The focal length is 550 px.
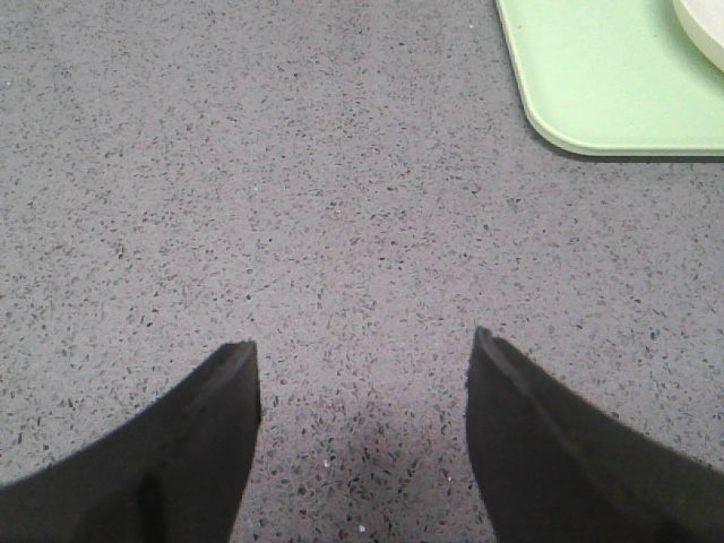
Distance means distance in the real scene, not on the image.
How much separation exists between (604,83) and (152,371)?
0.300m

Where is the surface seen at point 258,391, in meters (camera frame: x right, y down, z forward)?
(-0.022, 0.031, 0.118)

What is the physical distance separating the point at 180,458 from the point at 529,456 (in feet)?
0.169

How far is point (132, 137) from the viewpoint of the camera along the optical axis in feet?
0.985

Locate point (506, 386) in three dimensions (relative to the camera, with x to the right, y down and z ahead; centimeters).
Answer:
(2.4, 2.4, 9.5)

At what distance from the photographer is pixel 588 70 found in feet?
1.136

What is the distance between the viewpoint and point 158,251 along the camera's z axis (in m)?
0.262

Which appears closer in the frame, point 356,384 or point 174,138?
point 356,384

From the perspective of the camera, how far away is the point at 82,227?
0.880 feet

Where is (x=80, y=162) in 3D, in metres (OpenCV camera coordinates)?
(-0.146, -0.044, 0.289)

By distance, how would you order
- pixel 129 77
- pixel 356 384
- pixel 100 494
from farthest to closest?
1. pixel 129 77
2. pixel 356 384
3. pixel 100 494

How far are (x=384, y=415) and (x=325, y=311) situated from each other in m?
0.053

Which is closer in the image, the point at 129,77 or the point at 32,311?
the point at 32,311

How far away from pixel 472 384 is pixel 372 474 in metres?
0.119

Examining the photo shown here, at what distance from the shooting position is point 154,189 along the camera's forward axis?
28.2 cm

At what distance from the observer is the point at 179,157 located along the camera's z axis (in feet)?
0.964

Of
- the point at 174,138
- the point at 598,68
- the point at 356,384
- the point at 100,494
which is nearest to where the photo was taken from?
the point at 100,494

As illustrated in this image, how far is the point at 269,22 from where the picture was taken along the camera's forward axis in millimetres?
359

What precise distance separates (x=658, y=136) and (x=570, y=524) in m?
0.297

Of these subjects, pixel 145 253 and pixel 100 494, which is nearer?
pixel 100 494

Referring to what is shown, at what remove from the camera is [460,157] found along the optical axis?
0.304m

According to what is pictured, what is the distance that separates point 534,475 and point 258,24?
338mm

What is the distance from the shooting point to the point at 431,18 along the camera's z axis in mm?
369
